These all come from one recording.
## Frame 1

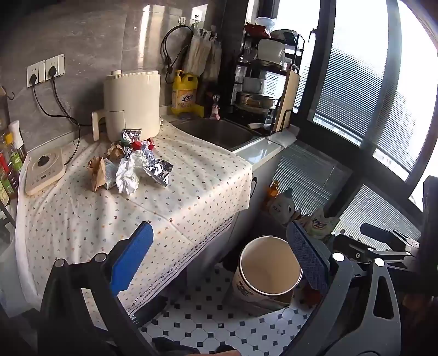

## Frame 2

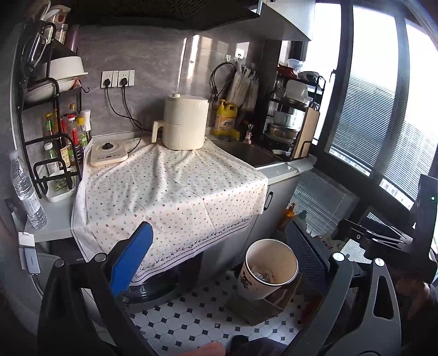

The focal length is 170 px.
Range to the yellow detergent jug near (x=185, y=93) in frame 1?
Around 783 mm.
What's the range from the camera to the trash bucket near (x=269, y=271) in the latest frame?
Somewhere near 741 mm.
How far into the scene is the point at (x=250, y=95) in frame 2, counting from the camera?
Approximately 1034 mm.
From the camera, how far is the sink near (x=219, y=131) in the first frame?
The sink near (x=219, y=131) in the first frame sits about 885 mm away.
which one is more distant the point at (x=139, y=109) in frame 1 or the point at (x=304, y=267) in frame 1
Probably the point at (x=139, y=109) in frame 1.
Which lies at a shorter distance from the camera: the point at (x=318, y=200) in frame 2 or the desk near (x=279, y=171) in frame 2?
The desk near (x=279, y=171) in frame 2 is nearer.
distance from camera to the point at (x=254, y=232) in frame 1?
The camera is 1252 mm from the point at (x=254, y=232) in frame 1.
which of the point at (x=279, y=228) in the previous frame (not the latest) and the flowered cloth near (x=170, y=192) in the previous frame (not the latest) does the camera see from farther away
The point at (x=279, y=228) in the previous frame (not the latest), it's more distant.
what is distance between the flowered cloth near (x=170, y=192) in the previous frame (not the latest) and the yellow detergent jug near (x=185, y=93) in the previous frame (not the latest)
608 mm
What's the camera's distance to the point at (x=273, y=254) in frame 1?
625 mm, roughly.
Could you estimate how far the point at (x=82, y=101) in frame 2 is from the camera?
It's about 565 mm away.
